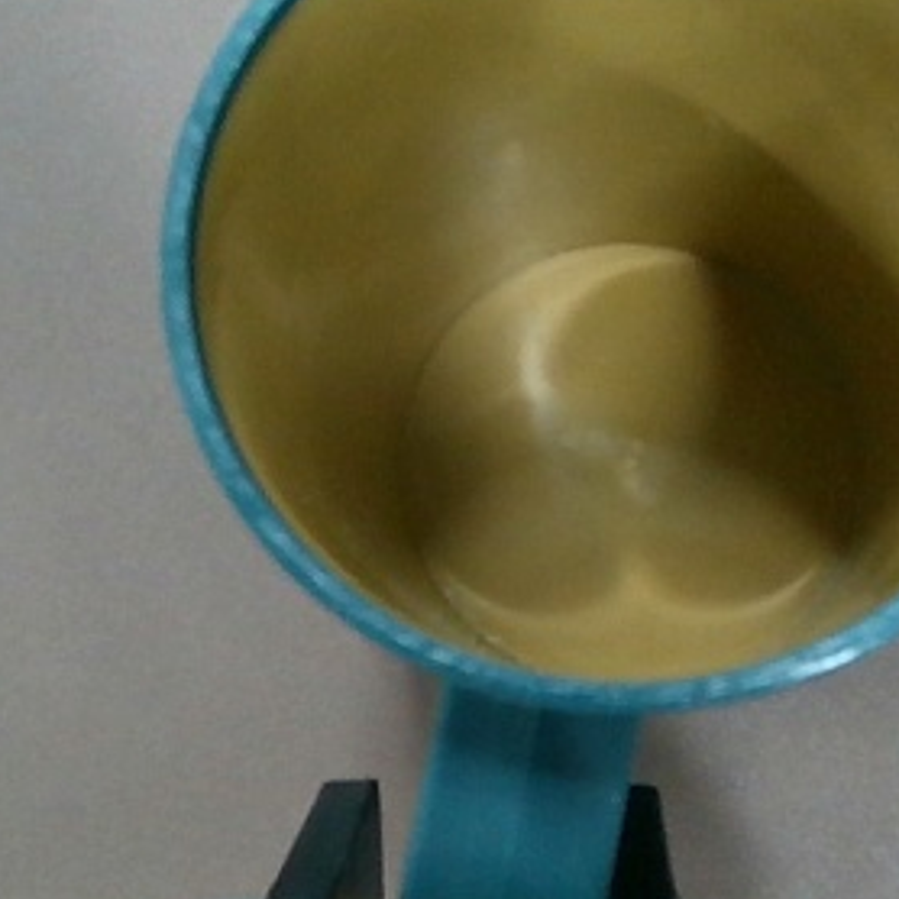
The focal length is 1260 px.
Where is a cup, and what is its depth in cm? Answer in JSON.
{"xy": [641, 247], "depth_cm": 19.5}
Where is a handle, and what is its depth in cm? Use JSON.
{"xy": [522, 813], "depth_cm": 12.7}
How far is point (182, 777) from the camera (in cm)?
19.1
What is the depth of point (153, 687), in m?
0.20
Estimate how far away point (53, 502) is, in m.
0.20
